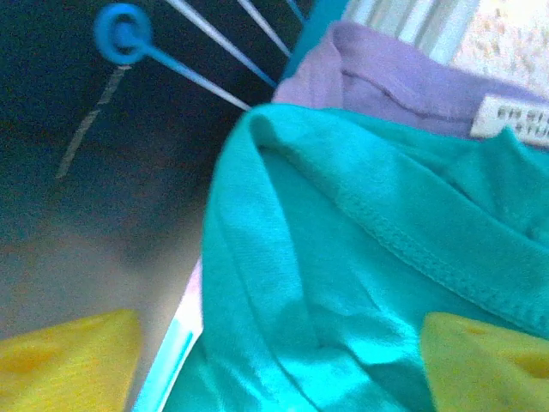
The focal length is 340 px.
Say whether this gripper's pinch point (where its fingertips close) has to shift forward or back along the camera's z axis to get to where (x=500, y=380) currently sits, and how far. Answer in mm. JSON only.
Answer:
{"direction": "back", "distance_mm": 32}

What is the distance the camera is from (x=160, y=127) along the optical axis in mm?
131

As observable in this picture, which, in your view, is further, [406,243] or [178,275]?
[178,275]

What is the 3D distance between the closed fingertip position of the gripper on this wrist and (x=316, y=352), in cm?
1.8

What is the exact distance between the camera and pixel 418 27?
153mm

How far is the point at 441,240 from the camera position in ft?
0.334

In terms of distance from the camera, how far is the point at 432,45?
5.85 inches

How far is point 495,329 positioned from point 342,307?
0.135 ft

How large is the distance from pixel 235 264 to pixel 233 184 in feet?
0.075

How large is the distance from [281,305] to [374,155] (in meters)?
0.054

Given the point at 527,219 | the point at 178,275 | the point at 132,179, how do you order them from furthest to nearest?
the point at 178,275 > the point at 132,179 > the point at 527,219

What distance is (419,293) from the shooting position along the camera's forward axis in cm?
10.2

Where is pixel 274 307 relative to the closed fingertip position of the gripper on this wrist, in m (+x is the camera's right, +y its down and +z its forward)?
(-0.001, -0.004, 0.005)

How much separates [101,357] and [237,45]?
128 millimetres

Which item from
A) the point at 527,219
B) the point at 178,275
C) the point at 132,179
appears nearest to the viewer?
the point at 527,219

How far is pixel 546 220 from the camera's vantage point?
99mm

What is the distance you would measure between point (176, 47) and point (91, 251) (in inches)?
3.36

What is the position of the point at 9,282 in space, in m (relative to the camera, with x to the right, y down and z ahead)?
(-0.088, 0.026, 0.109)

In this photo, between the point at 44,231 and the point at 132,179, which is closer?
the point at 44,231

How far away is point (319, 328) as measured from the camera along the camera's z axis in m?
0.105

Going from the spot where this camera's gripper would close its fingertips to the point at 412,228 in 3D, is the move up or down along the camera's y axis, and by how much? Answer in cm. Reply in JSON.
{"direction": "up", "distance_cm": 2.7}

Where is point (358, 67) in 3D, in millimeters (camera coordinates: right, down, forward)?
(34, -56, 135)

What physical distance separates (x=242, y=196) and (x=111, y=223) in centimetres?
7.0

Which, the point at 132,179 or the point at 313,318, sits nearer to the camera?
the point at 313,318

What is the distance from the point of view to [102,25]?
0.095m

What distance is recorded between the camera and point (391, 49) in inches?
5.47

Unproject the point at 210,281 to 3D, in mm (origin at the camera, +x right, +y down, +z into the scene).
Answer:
(-18, 22, 96)
